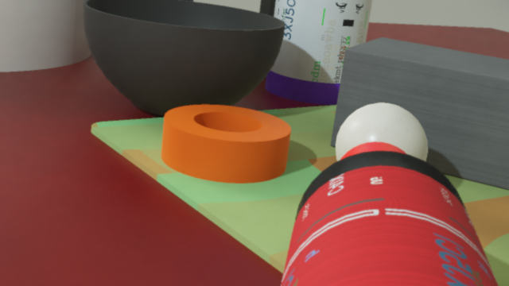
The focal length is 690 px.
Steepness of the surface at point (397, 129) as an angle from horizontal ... 49 degrees
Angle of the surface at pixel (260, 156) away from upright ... 0 degrees
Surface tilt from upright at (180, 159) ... 0 degrees
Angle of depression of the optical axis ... 17 degrees
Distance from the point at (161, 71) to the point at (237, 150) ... 7.9 centimetres
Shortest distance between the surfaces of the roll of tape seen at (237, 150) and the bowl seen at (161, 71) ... 1.6 centimetres
